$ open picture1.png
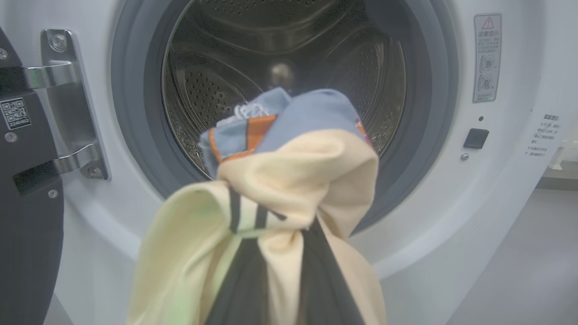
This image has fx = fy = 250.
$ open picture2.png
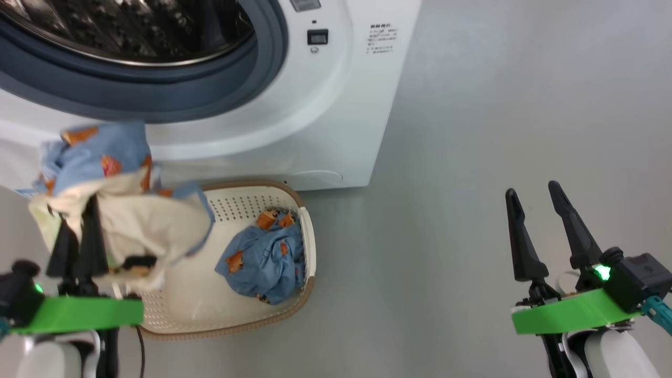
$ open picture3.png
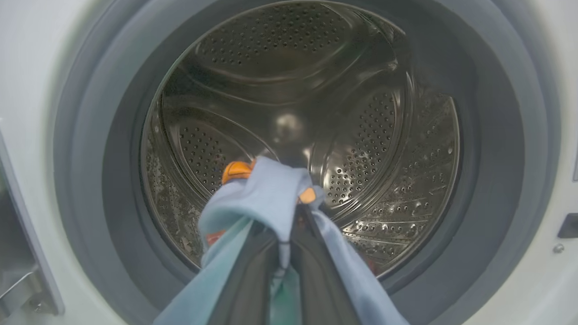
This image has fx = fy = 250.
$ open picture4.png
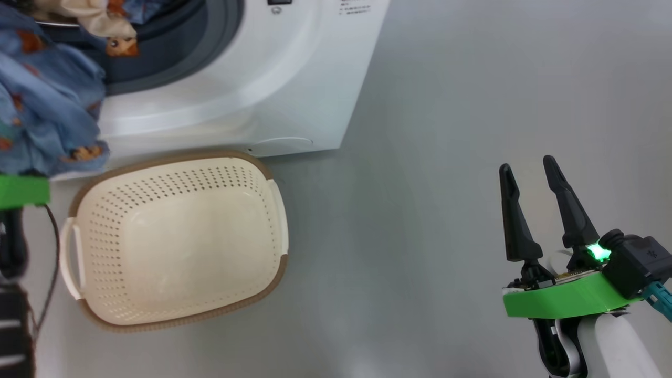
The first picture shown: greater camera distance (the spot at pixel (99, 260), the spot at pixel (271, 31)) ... the spot at pixel (271, 31)
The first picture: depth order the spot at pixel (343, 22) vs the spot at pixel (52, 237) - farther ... the spot at pixel (343, 22)
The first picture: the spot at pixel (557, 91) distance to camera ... 23 cm
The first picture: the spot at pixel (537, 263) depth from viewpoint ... 74 cm
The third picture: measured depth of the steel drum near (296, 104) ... 50 cm
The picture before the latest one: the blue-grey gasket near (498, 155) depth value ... 18 cm
